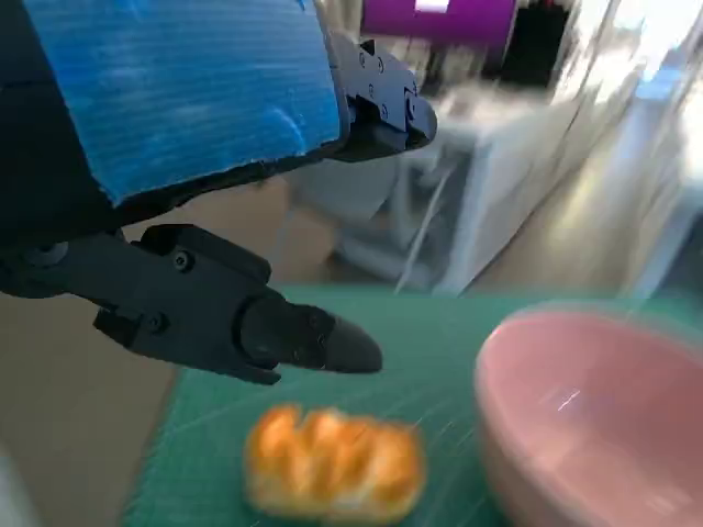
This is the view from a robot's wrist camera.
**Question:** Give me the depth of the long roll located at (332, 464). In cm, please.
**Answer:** It's about 24.6 centimeters away.

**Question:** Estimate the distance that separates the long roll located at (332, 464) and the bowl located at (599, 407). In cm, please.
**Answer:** Approximately 21.0 centimeters.

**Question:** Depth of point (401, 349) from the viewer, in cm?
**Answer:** The camera is 40.9 centimeters from point (401, 349).

